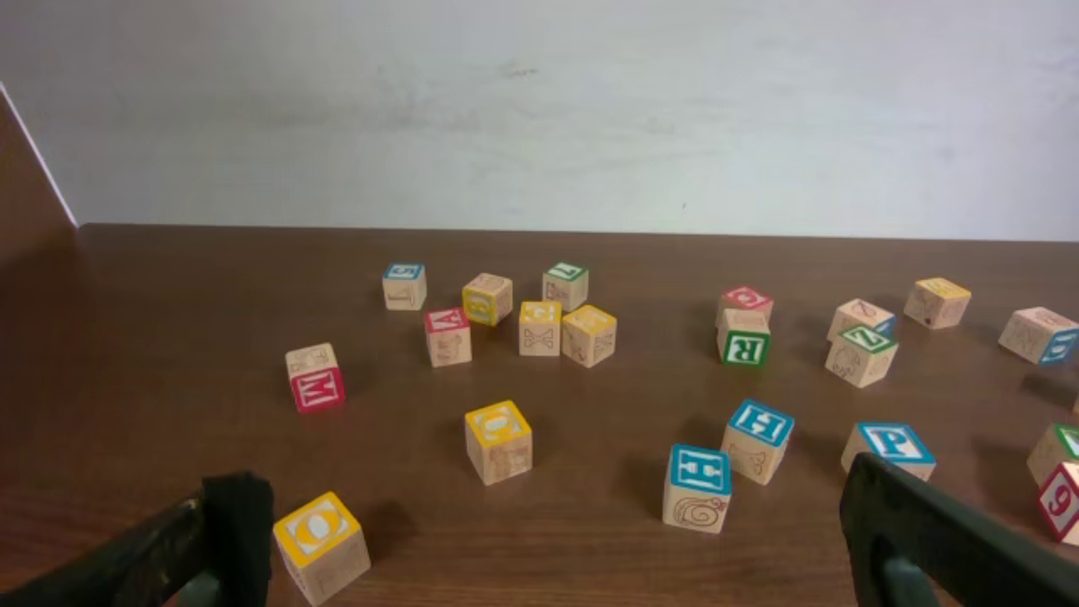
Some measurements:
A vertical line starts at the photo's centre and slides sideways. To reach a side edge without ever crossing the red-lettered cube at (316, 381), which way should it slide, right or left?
Right
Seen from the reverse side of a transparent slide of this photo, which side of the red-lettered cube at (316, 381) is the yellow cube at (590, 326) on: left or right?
Left
